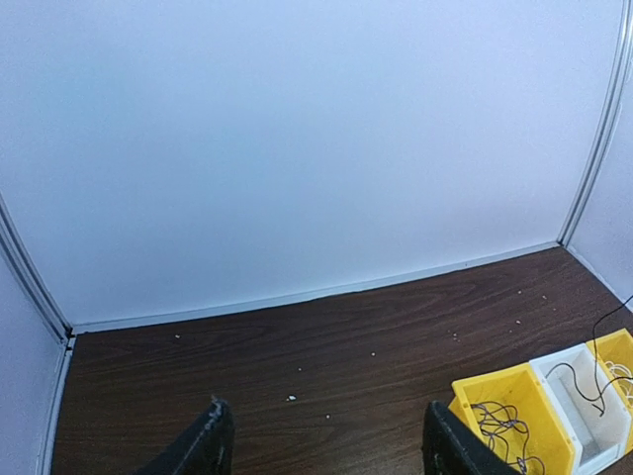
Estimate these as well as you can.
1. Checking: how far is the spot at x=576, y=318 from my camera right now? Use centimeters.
51.9
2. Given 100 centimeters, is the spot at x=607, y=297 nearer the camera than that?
Yes.
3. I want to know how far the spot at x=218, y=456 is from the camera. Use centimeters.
7.8
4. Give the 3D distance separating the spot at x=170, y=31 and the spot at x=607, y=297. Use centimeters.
93.8
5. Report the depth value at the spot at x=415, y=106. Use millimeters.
452
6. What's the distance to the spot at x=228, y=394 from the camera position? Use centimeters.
41.2
